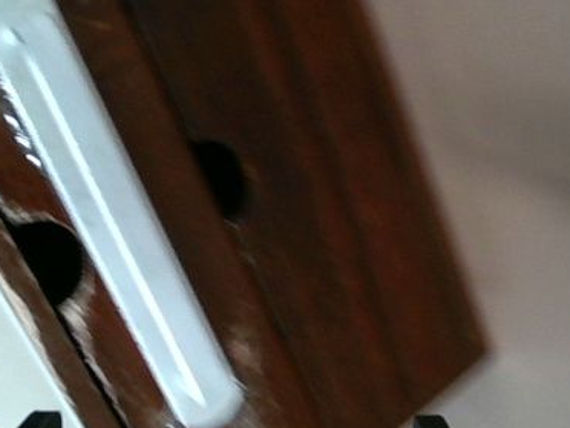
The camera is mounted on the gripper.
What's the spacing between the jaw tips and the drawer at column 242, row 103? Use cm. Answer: 14.6 centimetres.
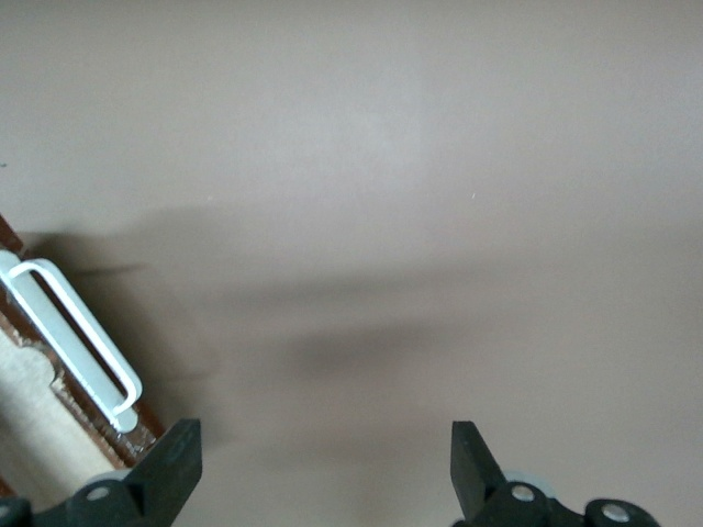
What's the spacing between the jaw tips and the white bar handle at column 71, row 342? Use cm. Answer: 42.4 centimetres.
